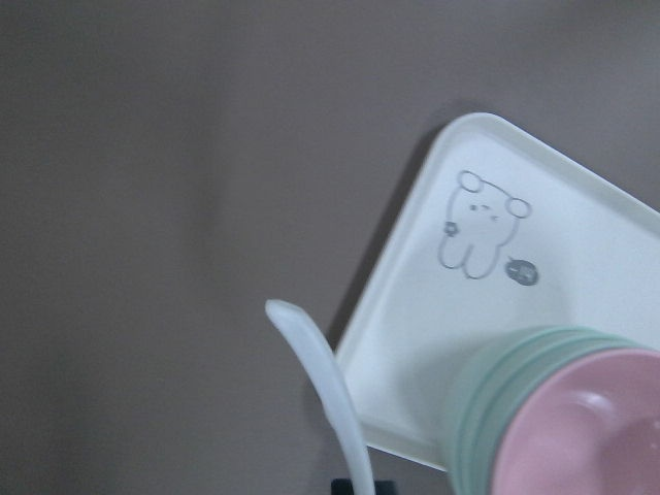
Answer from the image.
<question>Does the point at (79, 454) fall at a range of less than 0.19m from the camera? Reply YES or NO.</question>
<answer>NO</answer>
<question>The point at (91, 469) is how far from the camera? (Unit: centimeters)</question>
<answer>26.2cm</answer>
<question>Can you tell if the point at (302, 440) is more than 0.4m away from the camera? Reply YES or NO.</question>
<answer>NO</answer>
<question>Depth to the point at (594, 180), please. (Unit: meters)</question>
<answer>0.333m</answer>
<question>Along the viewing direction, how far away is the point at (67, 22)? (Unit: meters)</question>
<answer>0.248m</answer>
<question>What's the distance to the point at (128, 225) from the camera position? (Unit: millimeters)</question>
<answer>261mm</answer>
